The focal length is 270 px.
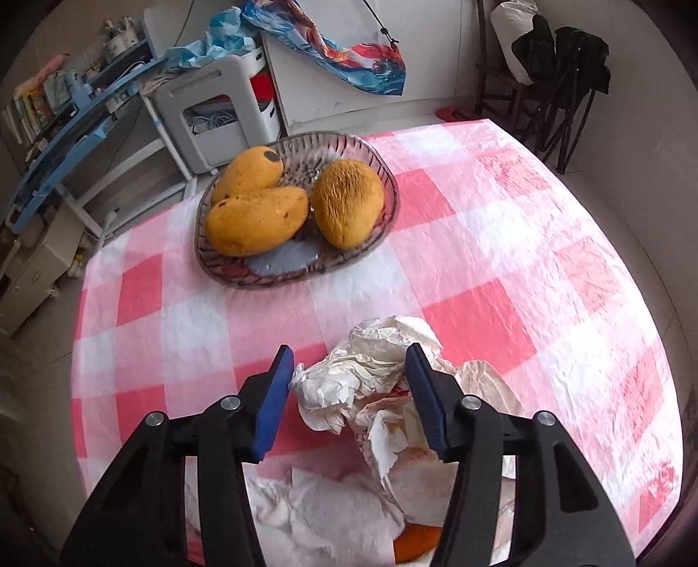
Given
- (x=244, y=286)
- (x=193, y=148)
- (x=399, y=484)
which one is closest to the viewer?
(x=399, y=484)

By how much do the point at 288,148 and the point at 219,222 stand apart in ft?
0.280

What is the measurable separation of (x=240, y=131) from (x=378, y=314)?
2.800 ft

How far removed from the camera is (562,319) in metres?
0.112

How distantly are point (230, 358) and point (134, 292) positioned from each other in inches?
4.13

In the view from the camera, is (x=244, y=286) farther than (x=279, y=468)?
Yes

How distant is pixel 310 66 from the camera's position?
0.643 metres

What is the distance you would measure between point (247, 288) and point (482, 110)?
1283 millimetres

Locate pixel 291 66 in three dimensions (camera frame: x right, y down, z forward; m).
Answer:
(-0.176, -0.684, 0.627)

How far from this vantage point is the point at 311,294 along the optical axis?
0.138 meters

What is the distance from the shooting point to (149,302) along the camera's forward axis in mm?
146

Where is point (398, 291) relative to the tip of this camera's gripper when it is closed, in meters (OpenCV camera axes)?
(0.026, -0.031, 0.003)

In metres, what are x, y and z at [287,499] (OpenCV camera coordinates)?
(-0.026, 0.095, 0.089)

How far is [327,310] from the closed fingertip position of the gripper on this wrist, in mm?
24

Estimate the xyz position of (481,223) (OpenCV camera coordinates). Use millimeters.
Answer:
(82, -37, 147)

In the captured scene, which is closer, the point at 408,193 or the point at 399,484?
the point at 399,484

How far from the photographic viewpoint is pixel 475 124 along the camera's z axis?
0.202 m

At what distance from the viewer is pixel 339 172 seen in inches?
5.31

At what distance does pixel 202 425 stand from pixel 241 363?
64 mm

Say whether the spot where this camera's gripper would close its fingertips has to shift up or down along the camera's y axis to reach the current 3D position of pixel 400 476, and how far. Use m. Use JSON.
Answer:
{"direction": "down", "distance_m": 0.044}

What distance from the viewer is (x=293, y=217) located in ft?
0.451

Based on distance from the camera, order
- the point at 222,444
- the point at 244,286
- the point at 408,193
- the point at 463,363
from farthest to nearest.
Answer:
the point at 408,193 > the point at 244,286 > the point at 463,363 > the point at 222,444

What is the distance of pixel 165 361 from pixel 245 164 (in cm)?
13.0

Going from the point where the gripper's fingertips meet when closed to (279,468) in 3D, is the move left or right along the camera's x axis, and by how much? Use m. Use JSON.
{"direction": "left", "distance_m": 0.030}

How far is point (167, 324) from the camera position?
137mm

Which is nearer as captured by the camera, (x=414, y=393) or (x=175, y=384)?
(x=414, y=393)

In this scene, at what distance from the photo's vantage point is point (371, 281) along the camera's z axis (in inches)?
5.41
